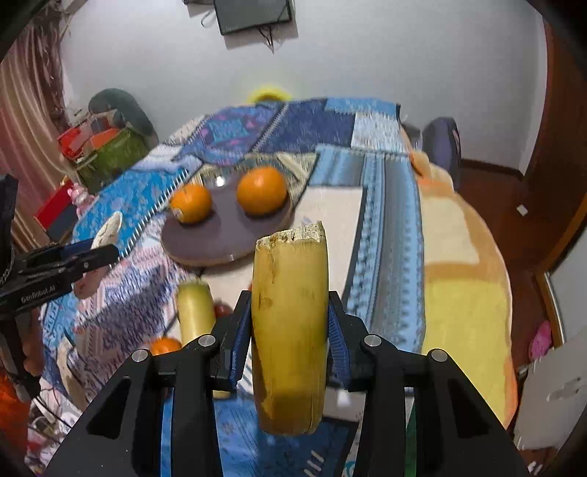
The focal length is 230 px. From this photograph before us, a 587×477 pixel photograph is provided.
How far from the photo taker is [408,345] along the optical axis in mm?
170

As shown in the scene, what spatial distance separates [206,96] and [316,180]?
1.273 metres

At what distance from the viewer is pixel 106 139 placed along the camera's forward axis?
1.019 metres

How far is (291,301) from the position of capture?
0.093 metres

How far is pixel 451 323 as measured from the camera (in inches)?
6.93

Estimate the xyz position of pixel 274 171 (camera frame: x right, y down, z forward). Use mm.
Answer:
(-17, -93, 286)

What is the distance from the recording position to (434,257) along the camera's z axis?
0.228 meters

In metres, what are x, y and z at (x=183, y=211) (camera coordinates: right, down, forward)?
(-0.145, -0.044, 0.290)

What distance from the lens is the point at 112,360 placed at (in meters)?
0.178

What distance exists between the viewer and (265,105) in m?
0.589

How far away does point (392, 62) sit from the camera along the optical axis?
2.815 ft

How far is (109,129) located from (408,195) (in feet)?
5.647

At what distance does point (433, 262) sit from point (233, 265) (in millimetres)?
237

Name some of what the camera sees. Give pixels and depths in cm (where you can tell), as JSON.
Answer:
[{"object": "small dark fruit", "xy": [222, 310]}, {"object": "small orange", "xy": [164, 345], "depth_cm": 17.2}]

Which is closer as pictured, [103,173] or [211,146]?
[211,146]

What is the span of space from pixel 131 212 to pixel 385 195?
44.7cm

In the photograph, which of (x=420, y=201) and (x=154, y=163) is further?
(x=154, y=163)
